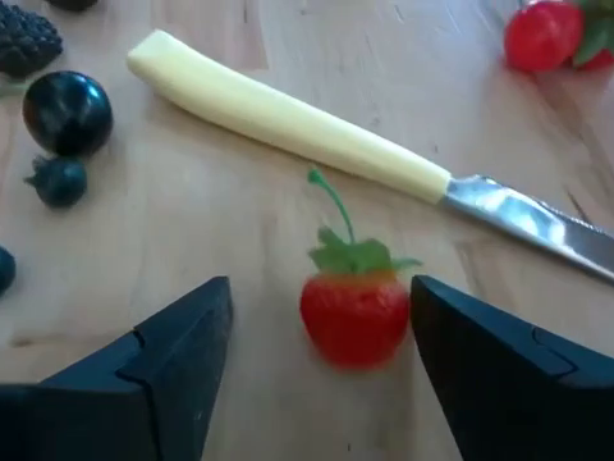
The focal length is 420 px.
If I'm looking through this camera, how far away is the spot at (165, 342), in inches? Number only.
2.7

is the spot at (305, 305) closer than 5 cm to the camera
No

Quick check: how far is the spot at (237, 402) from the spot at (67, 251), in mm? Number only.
62

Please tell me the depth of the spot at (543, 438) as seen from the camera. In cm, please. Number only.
6.3

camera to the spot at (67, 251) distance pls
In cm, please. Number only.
11.1

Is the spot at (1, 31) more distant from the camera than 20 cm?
No

